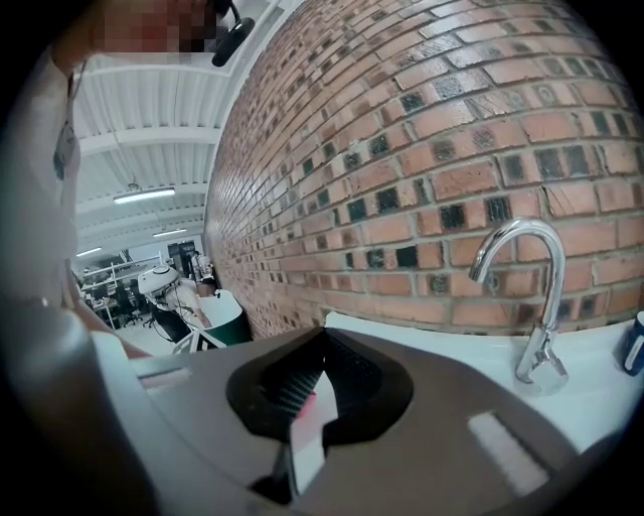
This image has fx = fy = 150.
Work out how far point (267, 295) is from the camera's viewpoint. I need it in m. Answer in a sentence. -> Point (267, 295) lies at roughly 0.907 m from the camera.
Say the depth of point (307, 162). I need it in m. Answer in a sentence. -> Seen from the camera, point (307, 162) lies at a depth of 0.429 m.
How far do you reckon point (238, 285) is from point (267, 295)? I need it in m. Answer in a sentence. -> The 3D distance between point (238, 285) and point (267, 295) comes to 0.831 m.
Between point (238, 285) and point (432, 152), what's closest to the camera? Answer in a sentence. -> Of point (238, 285) and point (432, 152), nearest the camera position is point (432, 152).
Judging from the image, how far is point (406, 280) from point (307, 162)? I need it in m. Answer in a sentence. -> In the real scene, point (406, 280) and point (307, 162) are separated by 0.430 m, point to point.
